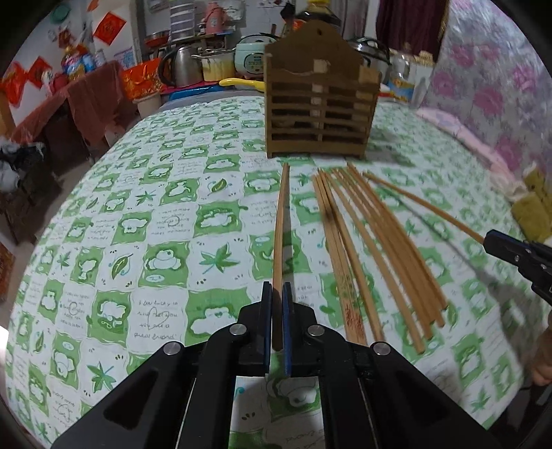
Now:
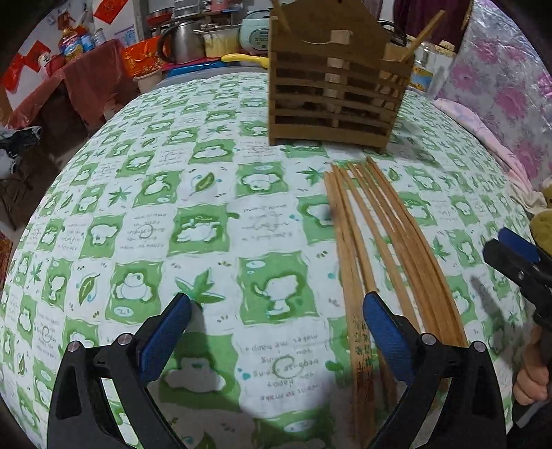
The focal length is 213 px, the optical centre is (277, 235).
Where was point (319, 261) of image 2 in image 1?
[310, 236]
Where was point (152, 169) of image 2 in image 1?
[172, 177]
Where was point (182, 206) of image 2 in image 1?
[202, 202]
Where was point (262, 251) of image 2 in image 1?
[266, 230]
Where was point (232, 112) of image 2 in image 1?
[235, 132]
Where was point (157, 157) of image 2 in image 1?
[176, 168]
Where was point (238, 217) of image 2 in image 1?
[247, 208]
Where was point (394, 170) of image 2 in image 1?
[371, 171]
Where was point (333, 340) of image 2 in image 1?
[324, 290]
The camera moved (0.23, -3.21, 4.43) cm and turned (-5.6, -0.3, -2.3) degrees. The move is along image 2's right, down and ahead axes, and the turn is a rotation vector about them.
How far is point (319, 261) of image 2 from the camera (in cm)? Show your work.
In image 1: (310, 236)
Lens distortion: small
With the camera's turn undone = (310, 236) rotated by (5.6, 0.3, 2.3) degrees = (312, 216)
Parallax in y = 216 − 261 = -45 px
Pixels from centre = 216 − 235 = -19 px
Depth = (focal length × move down − pixels from centre × move ahead) / parallax = (213 × (-3.21) − (-19) × 4.43) / (-45) = (-683.73 − (-84.17)) / (-45) = -599.56 / (-45) = 13.3 cm
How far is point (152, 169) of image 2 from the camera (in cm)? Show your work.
In image 1: (172, 177)
Lens distortion: too large to triangulate
Depth ≈ 18.0 cm
